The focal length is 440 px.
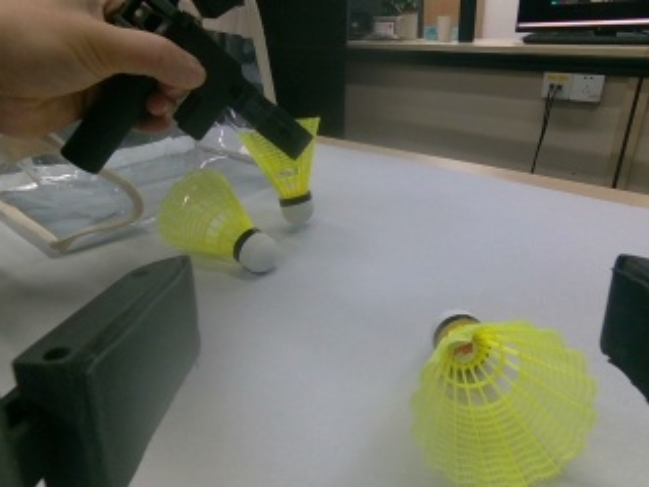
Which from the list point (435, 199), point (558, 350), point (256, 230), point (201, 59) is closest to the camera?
point (558, 350)

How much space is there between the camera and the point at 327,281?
29.0cm

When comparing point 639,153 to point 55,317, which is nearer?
point 55,317

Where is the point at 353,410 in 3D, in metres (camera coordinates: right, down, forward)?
(0.013, 0.073, 0.192)

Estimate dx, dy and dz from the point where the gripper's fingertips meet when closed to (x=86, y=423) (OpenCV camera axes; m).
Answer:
(-0.050, 0.016, -0.050)

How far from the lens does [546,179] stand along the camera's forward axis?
49.4cm

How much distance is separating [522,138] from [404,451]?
1.491 m

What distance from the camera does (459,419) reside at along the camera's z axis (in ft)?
0.590

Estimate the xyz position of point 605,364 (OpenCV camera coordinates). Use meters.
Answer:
(0.138, 0.059, 0.205)

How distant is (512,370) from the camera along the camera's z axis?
189 millimetres

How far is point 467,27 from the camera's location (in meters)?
1.646

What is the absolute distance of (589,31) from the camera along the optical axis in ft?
4.538

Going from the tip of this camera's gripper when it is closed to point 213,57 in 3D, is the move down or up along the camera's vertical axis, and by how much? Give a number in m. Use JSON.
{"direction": "up", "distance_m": 0.114}

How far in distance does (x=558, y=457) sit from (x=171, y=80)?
255 mm

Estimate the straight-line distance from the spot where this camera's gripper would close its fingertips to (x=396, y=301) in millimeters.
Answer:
158

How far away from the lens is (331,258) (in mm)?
316

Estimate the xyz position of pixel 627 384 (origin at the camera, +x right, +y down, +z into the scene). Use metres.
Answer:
(0.141, 0.066, 0.193)

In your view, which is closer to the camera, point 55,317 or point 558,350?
point 558,350

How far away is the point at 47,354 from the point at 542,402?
0.172m

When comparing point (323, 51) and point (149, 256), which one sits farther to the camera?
point (323, 51)

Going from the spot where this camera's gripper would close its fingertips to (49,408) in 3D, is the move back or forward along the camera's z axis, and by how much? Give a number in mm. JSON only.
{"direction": "back", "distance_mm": 50}

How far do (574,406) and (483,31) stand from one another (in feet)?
6.198

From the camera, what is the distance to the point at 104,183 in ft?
1.569

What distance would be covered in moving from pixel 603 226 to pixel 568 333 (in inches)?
6.24

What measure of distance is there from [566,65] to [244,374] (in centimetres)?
144.6

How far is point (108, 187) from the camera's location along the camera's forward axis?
0.464 m

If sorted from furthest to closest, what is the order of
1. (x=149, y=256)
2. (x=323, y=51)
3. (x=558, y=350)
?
(x=323, y=51)
(x=149, y=256)
(x=558, y=350)
